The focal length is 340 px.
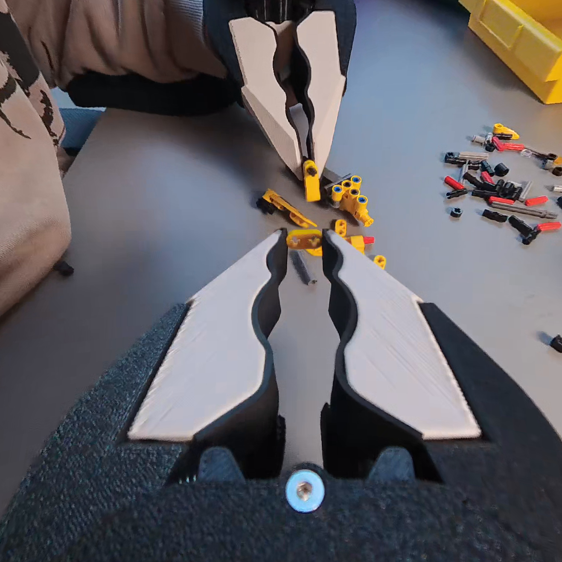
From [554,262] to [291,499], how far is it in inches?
9.37

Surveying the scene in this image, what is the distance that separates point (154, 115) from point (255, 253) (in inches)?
11.29

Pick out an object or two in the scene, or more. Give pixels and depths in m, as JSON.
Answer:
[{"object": "small yellow two-hole beam", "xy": [301, 240], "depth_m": 0.149}]

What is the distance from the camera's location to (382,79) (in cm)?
34.8

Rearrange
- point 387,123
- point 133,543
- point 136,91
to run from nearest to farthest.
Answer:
point 133,543 < point 387,123 < point 136,91

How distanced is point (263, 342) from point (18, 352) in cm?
18.6

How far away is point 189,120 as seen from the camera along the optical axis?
1.068 ft

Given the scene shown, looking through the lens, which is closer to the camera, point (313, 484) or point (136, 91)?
point (313, 484)

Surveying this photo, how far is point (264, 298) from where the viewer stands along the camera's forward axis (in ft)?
0.326

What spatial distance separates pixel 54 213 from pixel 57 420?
13.5 centimetres

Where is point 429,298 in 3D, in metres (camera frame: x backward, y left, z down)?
(-0.202, -0.091, 0.010)

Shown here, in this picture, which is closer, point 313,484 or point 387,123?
point 313,484

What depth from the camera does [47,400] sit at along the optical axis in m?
0.189

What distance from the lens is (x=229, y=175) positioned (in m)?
0.278

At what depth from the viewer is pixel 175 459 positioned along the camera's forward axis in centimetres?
6.2

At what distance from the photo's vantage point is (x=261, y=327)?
98 mm

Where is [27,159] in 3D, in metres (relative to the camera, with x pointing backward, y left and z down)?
(-0.237, 0.164, -0.080)

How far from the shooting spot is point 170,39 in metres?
0.293
